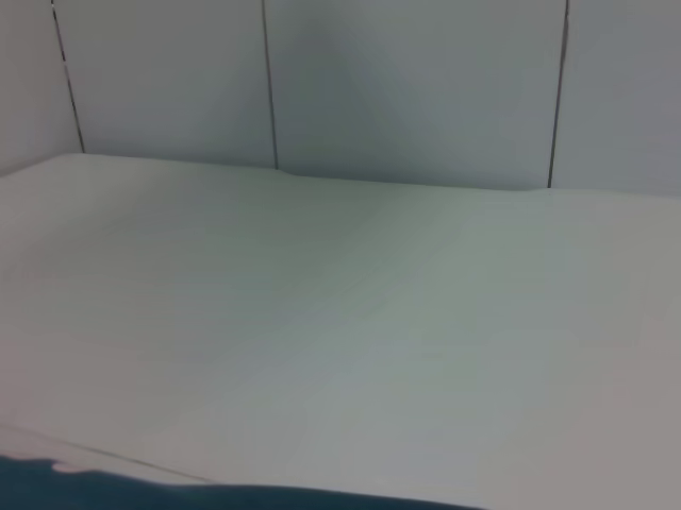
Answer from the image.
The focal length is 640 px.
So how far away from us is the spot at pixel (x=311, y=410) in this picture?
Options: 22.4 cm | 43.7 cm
43.7 cm
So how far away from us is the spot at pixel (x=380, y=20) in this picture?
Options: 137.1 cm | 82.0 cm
82.0 cm
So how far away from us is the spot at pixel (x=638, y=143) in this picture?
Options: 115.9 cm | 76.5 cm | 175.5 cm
76.5 cm
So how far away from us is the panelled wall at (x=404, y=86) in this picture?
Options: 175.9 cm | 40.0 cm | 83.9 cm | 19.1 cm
83.9 cm
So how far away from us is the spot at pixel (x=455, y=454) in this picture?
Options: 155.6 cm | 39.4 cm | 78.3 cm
39.4 cm
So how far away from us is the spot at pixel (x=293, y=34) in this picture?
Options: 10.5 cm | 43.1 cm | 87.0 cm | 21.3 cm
87.0 cm
